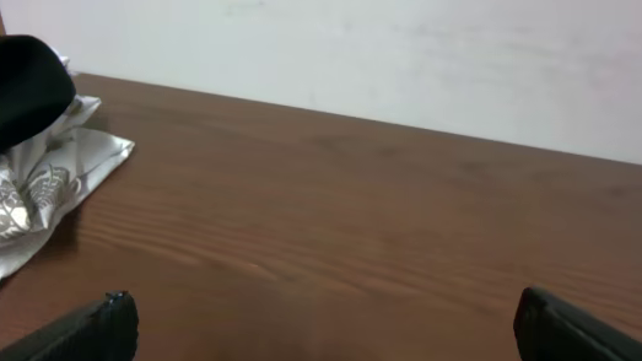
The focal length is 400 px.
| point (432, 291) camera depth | 334 mm |
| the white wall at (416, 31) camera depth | 533 mm |
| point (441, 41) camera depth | 536 mm |
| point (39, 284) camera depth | 293 mm |
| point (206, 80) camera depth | 610 mm |
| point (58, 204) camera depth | 323 mm |
